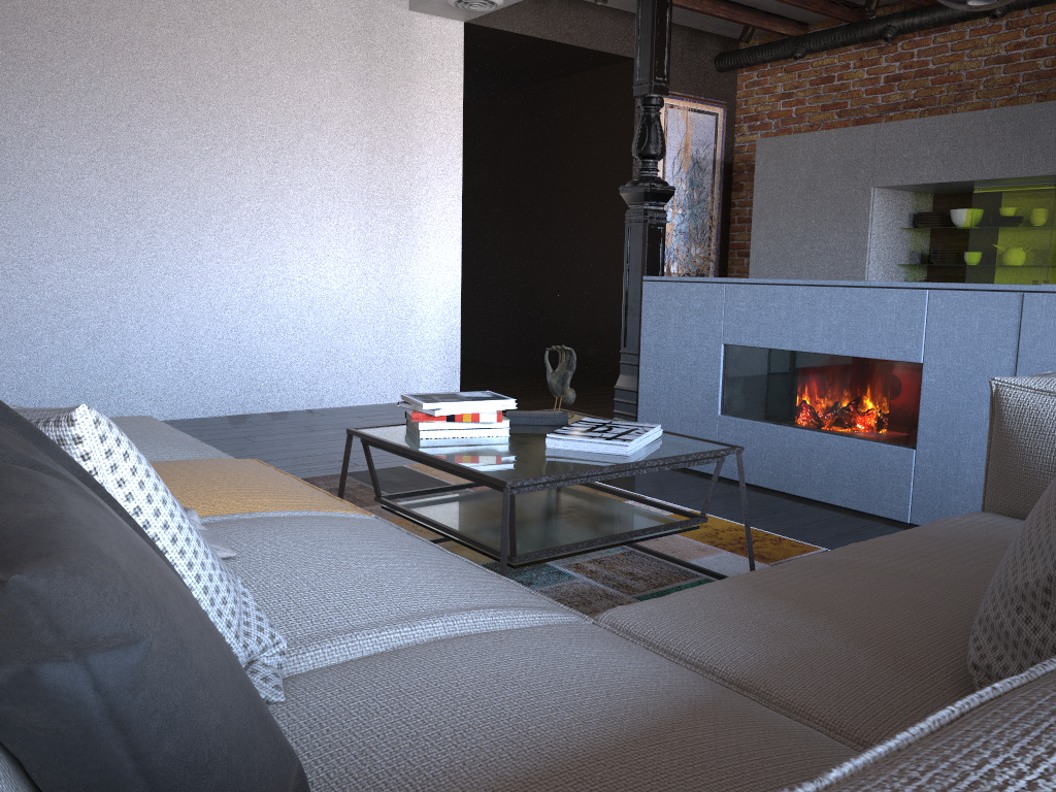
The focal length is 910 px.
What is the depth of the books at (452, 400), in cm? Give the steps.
Edge pixels: (408, 404), (514, 398)
Physical span ≈ 29.2 cm
Span in the image = √((514 − 408)² + (404 − 398)²) = 106 px
Distance = focal length × physical span / span in the image = 910 × 29.2 / 106 = 250.7 cm
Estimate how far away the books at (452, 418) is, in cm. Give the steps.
Edge pixels: (406, 416), (502, 416)
Physical span ≈ 26.4 cm
Span in the image = 502 − 406 = 96 px
Distance = focal length × physical span / span in the image = 910 × 26.4 / 96 = 250.2 cm
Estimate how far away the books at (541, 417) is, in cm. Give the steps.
Edge pixels: (505, 416), (569, 417)
Physical span ≈ 19.0 cm
Span in the image = √((569 − 505)² + (417 − 416)²) = 64 px
Distance = focal length × physical span / span in the image = 910 × 19.0 / 64 = 270.2 cm
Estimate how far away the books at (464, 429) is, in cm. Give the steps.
Edge pixels: (410, 430), (509, 428)
Physical span ≈ 27.4 cm
Span in the image = √((509 − 410)² + (430 − 428)²) = 99 px
Distance = focal length × physical span / span in the image = 910 × 27.4 / 99 = 251.9 cm
